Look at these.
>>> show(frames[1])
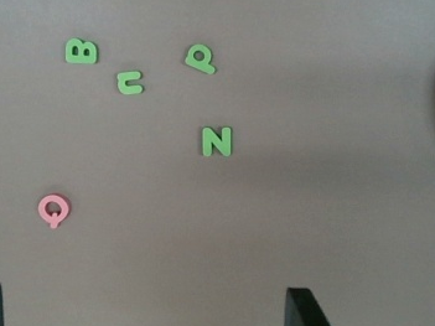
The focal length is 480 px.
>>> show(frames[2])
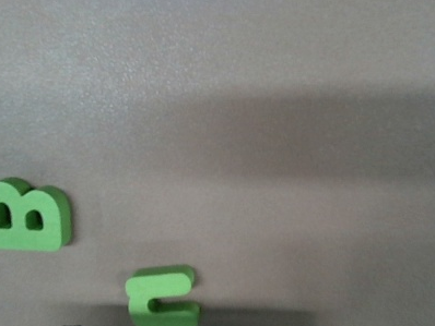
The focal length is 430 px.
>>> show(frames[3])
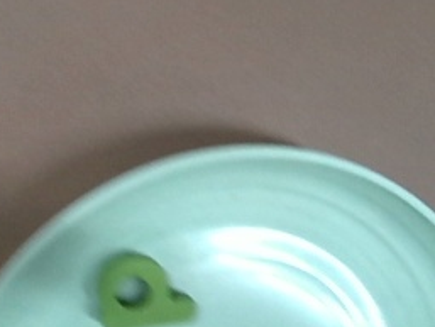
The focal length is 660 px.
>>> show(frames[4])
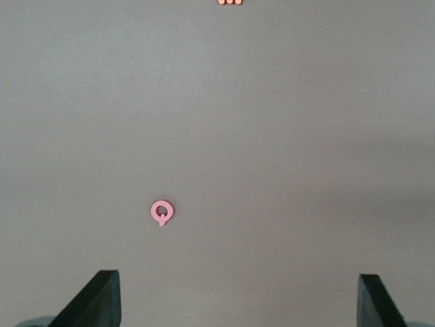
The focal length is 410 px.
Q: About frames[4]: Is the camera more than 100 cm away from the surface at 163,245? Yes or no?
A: no
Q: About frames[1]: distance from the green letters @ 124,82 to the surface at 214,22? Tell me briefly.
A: Best guess: 11.2 cm.
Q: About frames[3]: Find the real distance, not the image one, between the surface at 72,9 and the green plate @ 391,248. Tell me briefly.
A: Approximately 13.7 cm.
